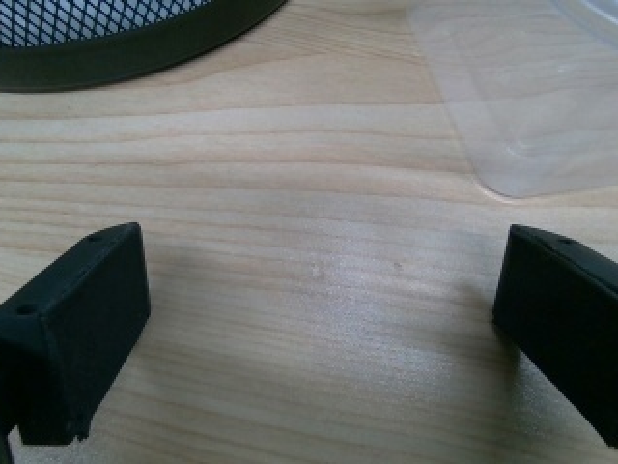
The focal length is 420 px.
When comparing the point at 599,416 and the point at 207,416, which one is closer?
the point at 599,416

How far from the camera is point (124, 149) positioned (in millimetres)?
149

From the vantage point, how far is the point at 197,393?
0.116m

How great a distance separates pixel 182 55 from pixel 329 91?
6.0 centimetres

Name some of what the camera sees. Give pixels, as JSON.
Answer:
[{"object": "transparent sheet", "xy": [557, 107]}]

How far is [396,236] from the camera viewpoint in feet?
0.467

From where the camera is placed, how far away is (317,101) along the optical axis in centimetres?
16.5

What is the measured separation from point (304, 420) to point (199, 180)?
85mm

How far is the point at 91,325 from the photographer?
0.239ft

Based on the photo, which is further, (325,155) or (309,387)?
(325,155)

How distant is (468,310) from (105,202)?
0.408 feet

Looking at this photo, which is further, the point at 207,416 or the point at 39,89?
the point at 39,89

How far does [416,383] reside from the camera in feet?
0.402

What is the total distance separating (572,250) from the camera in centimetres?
8.8

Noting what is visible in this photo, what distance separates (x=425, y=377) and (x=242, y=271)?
2.49 inches

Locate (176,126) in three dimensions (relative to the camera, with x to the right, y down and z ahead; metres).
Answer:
(-0.050, -0.040, 0.155)

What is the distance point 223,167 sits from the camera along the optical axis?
149 mm

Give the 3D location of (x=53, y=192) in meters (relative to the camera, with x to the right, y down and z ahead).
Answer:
(-0.088, -0.014, 0.139)
